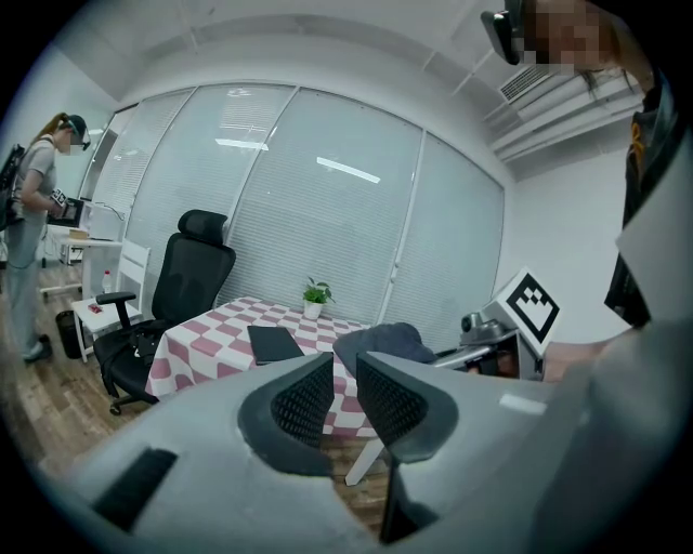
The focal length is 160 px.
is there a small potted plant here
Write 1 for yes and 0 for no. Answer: 1
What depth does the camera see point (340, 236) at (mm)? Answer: 1008 millimeters
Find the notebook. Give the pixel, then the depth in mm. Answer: (273, 343), 481 millimeters
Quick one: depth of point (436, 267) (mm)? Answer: 1126 millimeters
